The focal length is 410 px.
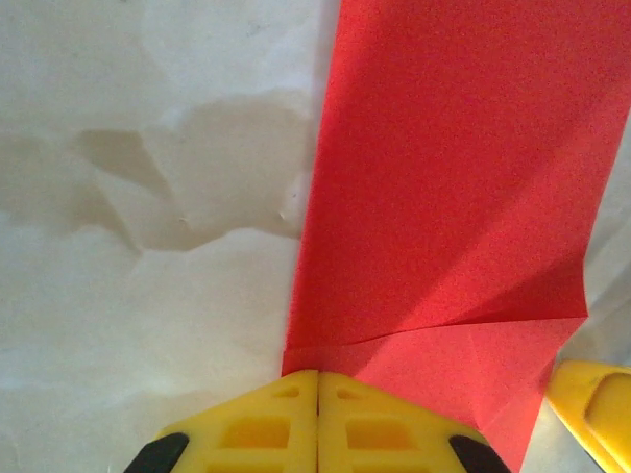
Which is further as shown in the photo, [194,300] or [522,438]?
[522,438]

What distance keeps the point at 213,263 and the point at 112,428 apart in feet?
0.12

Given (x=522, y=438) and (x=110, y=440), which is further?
(x=522, y=438)

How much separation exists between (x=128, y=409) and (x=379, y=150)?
71 mm

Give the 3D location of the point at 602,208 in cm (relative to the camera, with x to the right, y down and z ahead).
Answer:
(8.8, -0.8, 12.4)

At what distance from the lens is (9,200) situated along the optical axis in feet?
0.20

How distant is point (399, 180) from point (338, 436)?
0.05 metres

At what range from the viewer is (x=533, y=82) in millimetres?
97

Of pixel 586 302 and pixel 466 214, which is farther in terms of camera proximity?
pixel 586 302

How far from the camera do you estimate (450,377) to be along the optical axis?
113mm

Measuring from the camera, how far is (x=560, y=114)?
10.4 cm

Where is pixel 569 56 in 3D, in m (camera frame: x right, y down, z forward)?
(0.062, -0.044, 0.100)

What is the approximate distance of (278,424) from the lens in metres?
0.07

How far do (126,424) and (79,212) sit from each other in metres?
0.04

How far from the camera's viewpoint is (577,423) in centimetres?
12.3

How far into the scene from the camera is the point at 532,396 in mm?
133

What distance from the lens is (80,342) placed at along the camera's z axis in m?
0.07

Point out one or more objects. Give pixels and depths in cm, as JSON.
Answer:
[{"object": "folded red sheet", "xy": [458, 177], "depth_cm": 9.6}]
